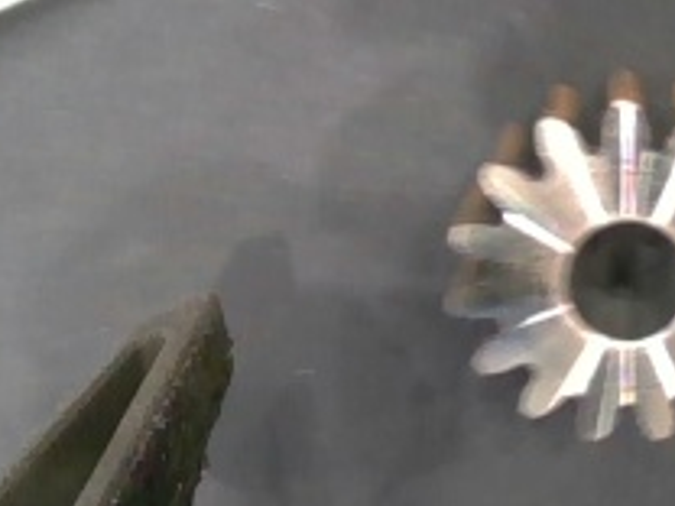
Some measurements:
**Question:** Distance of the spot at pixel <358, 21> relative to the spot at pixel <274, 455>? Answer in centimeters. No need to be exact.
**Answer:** 7 centimeters.

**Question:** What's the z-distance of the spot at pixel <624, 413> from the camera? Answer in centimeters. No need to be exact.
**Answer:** 15 centimeters.

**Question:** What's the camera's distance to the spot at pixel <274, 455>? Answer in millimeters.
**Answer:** 168 millimeters.

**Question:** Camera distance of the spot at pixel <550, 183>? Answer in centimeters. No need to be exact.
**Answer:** 12 centimeters.

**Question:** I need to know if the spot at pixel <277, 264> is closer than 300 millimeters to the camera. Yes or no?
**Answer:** Yes.

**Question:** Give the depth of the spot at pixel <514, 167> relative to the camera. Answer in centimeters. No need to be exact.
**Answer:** 14 centimeters.

